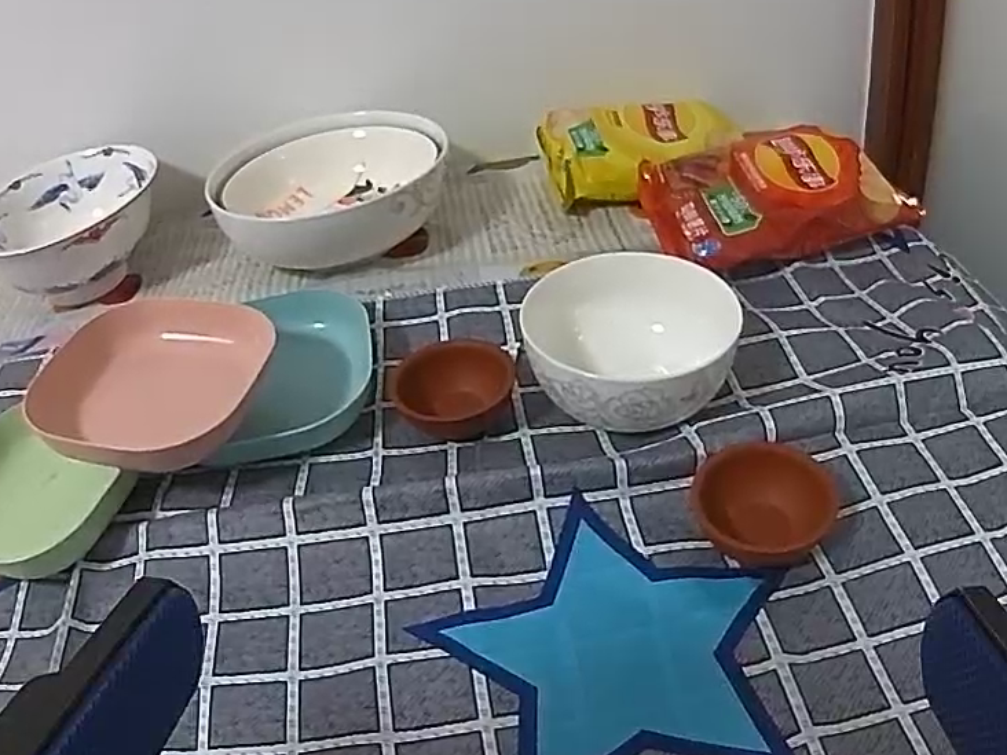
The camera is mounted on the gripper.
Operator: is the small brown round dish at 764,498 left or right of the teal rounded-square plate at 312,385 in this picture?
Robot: Right
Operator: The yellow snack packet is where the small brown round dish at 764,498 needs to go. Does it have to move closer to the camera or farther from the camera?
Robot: Farther
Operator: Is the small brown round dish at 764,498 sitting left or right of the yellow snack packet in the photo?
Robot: Right
